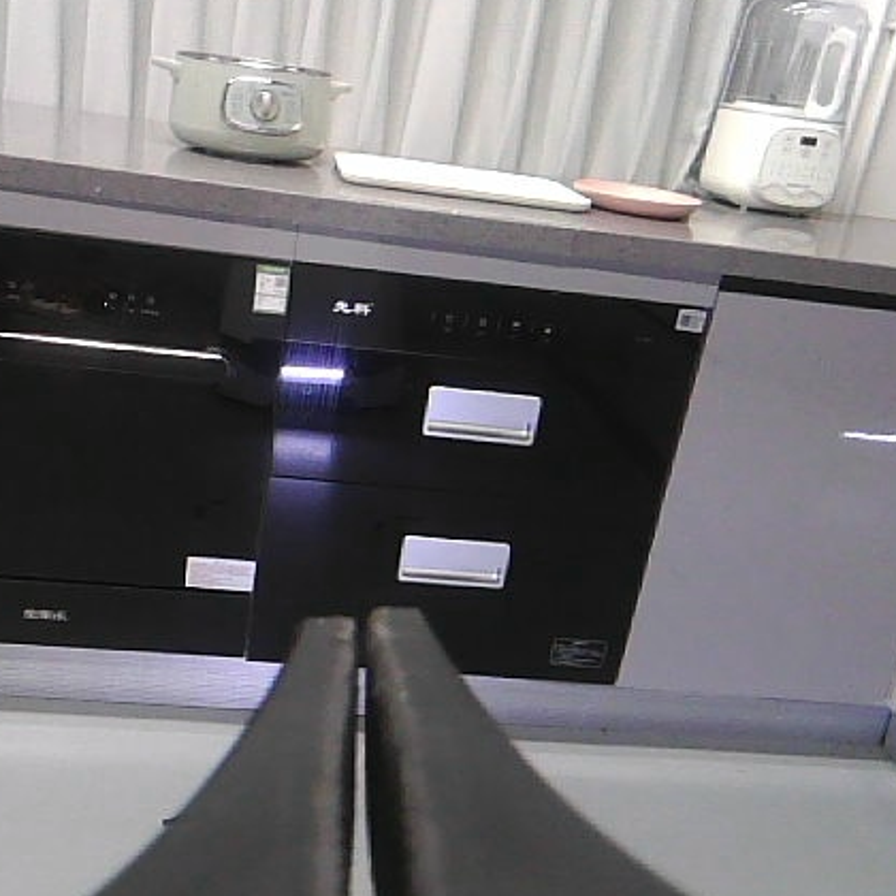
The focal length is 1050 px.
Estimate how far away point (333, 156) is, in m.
1.68
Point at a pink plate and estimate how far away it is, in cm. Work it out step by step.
Location: (626, 197)
Endpoints: (574, 189), (691, 209)
Size in the image = sqrt((691 - 574)**2 + (209 - 189)**2) = 119 px
Physical size ~ 17.9 cm
Depth = focal length * physical size / size in the image = 1050 * 17.9 / 119 = 157.9 cm
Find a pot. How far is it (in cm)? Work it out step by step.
Location: (237, 105)
Endpoints: (238, 154), (253, 61)
Size in the image = sqrt((253 - 238)**2 + (154 - 61)**2) = 94 px
Physical size ~ 13.0 cm
Depth = focal length * physical size / size in the image = 1050 * 13.0 / 94 = 145.2 cm
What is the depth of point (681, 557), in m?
1.62
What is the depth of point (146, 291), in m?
1.39
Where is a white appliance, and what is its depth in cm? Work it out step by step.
Location: (773, 154)
Endpoints: (724, 90), (845, 114)
Size in the image = sqrt((845 - 724)**2 + (114 - 90)**2) = 123 px
Physical size ~ 21.8 cm
Depth = focal length * physical size / size in the image = 1050 * 21.8 / 123 = 186.1 cm
